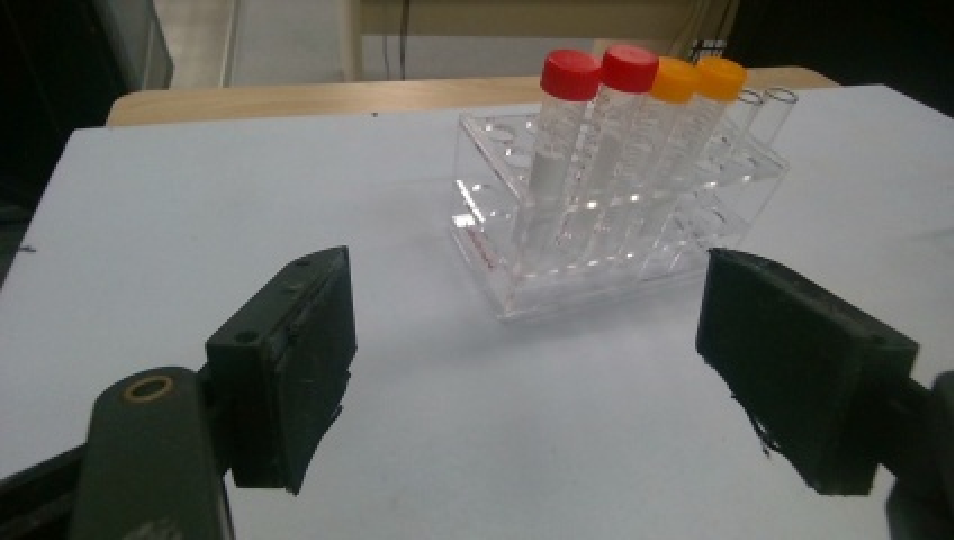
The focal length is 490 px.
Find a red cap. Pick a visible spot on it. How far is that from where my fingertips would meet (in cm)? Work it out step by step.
Where the fingertips would meet: at (517, 302), depth ~ 11.4 cm
Red cap: at (570, 68), depth ~ 17.3 cm
Ahead = object depth - fingertip depth = 17.3 - 11.4 = 5.9 cm
Right of the fingertips ~ 2.4 cm
Down from the fingertips ~ -7.9 cm
Distance = sqrt(ahead**2 + right**2 + down**2) = sqrt(5.9**2 + 2.4**2 + (-7.9)**2) = 10.1 cm
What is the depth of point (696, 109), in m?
0.210
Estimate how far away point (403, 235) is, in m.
0.289
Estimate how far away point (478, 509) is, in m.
0.181
